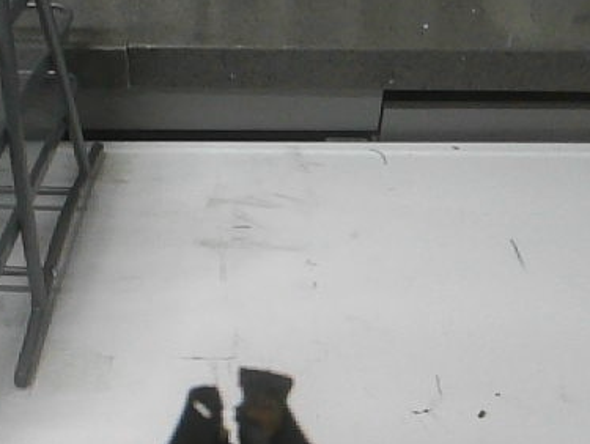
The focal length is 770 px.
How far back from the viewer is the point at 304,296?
54.7cm

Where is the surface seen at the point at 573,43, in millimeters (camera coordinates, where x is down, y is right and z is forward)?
(-149, 232, 680)

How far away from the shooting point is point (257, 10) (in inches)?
28.49

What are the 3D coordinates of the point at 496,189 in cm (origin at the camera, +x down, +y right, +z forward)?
(-2.7, 16.7, 66.7)

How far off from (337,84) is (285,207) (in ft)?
0.41

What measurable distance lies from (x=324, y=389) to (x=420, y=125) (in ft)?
1.05

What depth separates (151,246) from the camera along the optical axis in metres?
0.58

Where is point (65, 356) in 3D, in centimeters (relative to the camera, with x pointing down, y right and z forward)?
(8.7, -14.7, 48.7)

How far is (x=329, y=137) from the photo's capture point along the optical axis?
723 millimetres

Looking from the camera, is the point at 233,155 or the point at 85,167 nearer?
the point at 85,167

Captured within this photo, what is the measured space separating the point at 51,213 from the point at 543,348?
1.204ft

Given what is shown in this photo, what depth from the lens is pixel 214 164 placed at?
2.227 feet

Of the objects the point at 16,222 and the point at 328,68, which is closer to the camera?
the point at 16,222

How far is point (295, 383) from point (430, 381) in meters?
0.08

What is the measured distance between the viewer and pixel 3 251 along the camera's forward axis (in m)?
0.45

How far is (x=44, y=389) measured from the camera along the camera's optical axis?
1.518 ft

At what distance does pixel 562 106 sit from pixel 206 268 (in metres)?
0.36

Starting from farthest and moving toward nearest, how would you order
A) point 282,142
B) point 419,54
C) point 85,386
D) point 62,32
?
1. point 282,142
2. point 419,54
3. point 62,32
4. point 85,386

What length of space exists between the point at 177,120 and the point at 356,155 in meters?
0.17

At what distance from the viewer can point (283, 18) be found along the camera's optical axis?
0.71m

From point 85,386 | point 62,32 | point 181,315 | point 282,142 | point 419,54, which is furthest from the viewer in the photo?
point 282,142

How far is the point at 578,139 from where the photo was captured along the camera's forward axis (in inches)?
28.93
